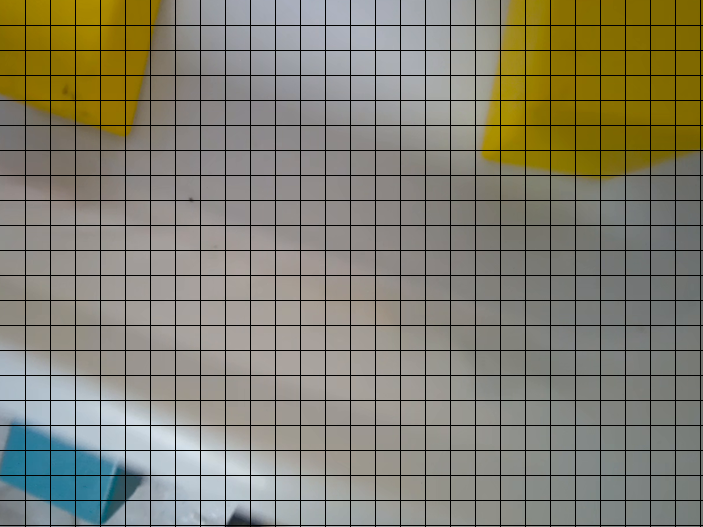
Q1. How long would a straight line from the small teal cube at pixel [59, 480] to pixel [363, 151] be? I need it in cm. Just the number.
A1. 9.8

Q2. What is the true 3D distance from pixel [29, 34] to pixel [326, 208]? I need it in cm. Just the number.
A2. 6.7

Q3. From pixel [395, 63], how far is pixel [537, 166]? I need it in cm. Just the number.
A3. 3.6

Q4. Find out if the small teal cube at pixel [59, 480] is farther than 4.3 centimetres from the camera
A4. yes

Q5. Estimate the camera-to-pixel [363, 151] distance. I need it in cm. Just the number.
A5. 8.8

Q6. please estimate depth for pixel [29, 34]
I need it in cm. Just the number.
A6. 7.6

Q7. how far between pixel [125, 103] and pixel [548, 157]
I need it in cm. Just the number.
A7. 8.8

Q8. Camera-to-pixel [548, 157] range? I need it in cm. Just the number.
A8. 7.9

